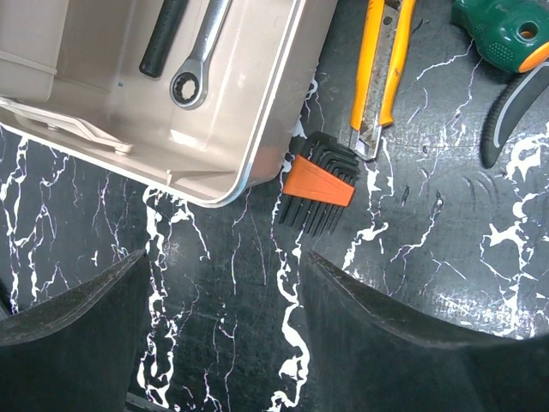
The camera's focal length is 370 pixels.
How far forward must the end effector still travel before its fingertips draw level with the yellow utility knife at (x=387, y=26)? In inches, please. Answer in JSON.

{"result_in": 6.8}

From the jaws, how far left or right is the wrench at (x=193, y=72)? In inches, please. Answer in JSON. Count right as positive.

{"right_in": -0.7}

Within 1.9 in, is the end effector aimed at the yellow utility knife? Answer in JSON.

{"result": false}

Give me the depth of the wrench at (x=193, y=72). In inches, please. Answer in JSON.

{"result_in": 12.3}

